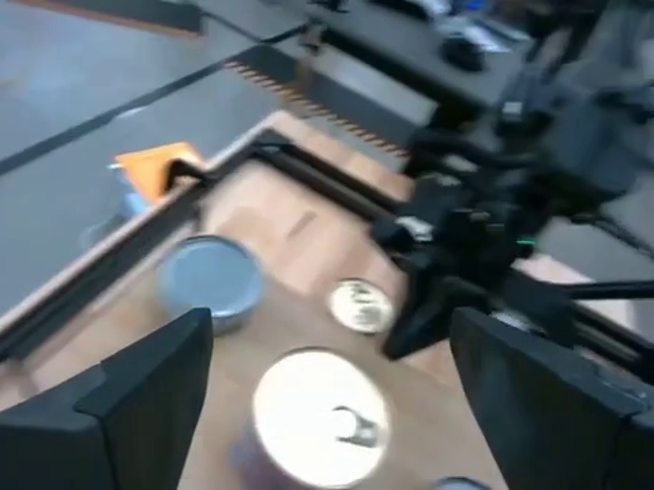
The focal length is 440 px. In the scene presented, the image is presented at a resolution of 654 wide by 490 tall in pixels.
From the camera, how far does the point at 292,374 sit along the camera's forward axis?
265mm

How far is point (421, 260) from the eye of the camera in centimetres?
34.7

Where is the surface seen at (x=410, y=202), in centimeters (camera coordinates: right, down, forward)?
(5.9, -3.0, 32.0)

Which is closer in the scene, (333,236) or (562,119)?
(562,119)

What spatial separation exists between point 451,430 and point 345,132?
233.1 centimetres

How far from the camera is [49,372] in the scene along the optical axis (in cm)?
29.1

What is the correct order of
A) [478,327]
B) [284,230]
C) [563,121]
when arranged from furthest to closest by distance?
[284,230] → [563,121] → [478,327]

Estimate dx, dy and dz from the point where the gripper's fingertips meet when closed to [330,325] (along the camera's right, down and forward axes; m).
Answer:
(0.001, 0.053, 0.291)

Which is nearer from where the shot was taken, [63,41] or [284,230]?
[284,230]

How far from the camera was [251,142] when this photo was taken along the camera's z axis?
77.4 centimetres

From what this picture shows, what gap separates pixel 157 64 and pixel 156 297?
2486 mm

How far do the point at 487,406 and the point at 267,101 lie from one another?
2639mm

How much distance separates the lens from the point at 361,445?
0.253 meters

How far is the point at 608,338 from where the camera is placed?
73.8 centimetres

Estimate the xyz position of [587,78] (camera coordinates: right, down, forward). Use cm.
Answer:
(20.7, -13.3, 36.6)

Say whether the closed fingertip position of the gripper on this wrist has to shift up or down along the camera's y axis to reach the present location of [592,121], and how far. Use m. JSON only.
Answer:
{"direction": "up", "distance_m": 0.096}

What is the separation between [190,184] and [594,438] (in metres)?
0.654

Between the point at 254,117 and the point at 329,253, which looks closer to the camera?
the point at 329,253

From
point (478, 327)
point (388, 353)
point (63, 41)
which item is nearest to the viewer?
point (478, 327)

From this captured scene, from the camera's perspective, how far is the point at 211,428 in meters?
0.305

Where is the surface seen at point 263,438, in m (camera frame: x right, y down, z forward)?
(-0.034, 0.105, 0.235)

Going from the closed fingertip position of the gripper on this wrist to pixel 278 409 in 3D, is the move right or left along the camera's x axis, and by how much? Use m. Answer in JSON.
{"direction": "left", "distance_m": 0.030}

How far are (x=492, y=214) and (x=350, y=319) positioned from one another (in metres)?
0.287

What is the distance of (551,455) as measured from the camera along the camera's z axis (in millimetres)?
74

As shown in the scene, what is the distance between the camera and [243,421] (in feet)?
1.037

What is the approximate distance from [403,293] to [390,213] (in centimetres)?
44.2

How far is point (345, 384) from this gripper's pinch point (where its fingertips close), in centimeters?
17.8
